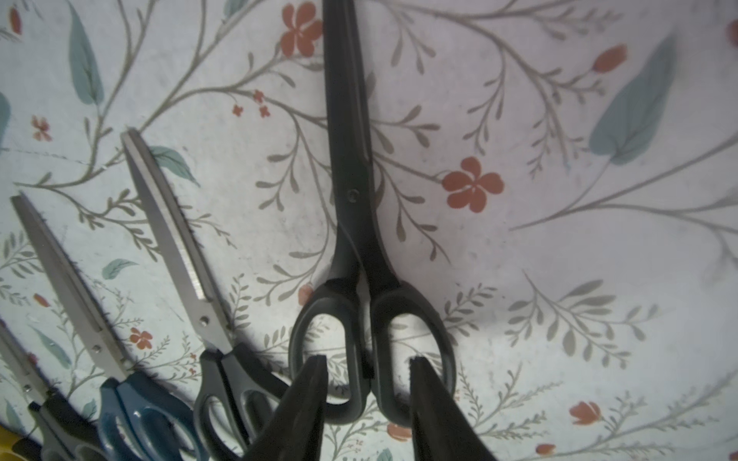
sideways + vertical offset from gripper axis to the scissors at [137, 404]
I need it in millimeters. Shift 125 mm left and 56 mm down.
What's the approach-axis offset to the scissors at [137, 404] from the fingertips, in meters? Still 0.021 m.
